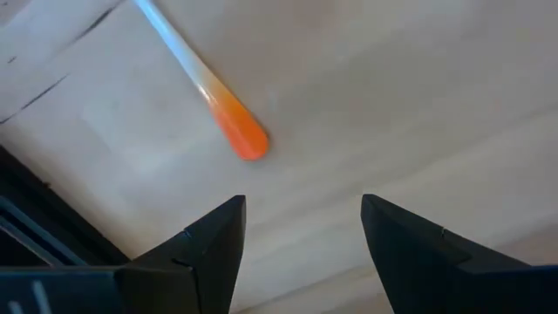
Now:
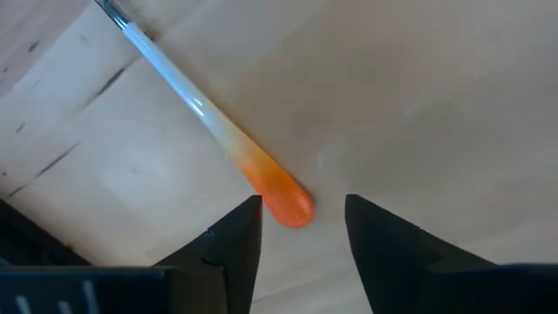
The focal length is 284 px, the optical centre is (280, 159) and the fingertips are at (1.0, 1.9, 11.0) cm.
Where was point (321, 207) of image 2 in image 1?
[275, 141]
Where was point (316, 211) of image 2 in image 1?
[270, 145]
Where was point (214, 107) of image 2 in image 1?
[188, 48]
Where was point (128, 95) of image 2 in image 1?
[114, 34]
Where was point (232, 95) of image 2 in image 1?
[203, 37]
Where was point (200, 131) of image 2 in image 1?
[176, 69]
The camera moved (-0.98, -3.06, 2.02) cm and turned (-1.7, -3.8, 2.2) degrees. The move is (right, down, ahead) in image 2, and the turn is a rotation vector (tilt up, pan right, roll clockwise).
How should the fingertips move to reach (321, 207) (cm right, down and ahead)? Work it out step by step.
Same point in image 1: (275, 141)
Lens distortion: small
With the camera's turn undone = (275, 141) rotated by (1.7, 3.8, -2.2) degrees = (293, 132)
Shift in y = 132 - 207 = -75 px
Pixels from centre = 132 - 159 = -27 px
Depth = (focal length * move down - pixels from centre * move ahead) / shift = (284 * (-3.06) - (-27) * 2.02) / (-75) = (-869.04 - (-54.54)) / (-75) = -814.5 / (-75) = 10.9 cm
Right of the camera = (x - centre x) * depth / focal length = (321 - 280) * 10.9 / 284 = 1.6 cm
Down from the camera = (y - centre y) * depth / focal length = (207 - 159) * 10.9 / 284 = 1.8 cm
From the fingertips = (right, down, depth) - fingertips = (1.6, 1.8, 10.9) - (1.0, 1.9, 11.0) = (0.6, -0.1, -0.1) cm
Between the fingers? yes
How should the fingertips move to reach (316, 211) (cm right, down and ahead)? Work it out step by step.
Same point in image 1: (270, 145)
Lens distortion: small
With the camera's turn undone = (270, 145) rotated by (1.7, 3.8, -2.2) degrees = (288, 137)
Shift in y = 137 - 211 = -74 px
Pixels from centre = 137 - 159 = -22 px
Depth = (focal length * move down - pixels from centre * move ahead) / shift = (284 * (-3.06) - (-22) * 2.02) / (-74) = (-869.04 - (-44.44)) / (-74) = -824.6 / (-74) = 11.1 cm
Right of the camera = (x - centre x) * depth / focal length = (316 - 280) * 11.1 / 284 = 1.4 cm
Down from the camera = (y - centre y) * depth / focal length = (211 - 159) * 11.1 / 284 = 2.0 cm
From the fingertips = (right, down, depth) - fingertips = (1.4, 2.0, 11.1) - (1.0, 1.9, 11.0) = (0.4, 0.1, 0.1) cm
Between the fingers? yes
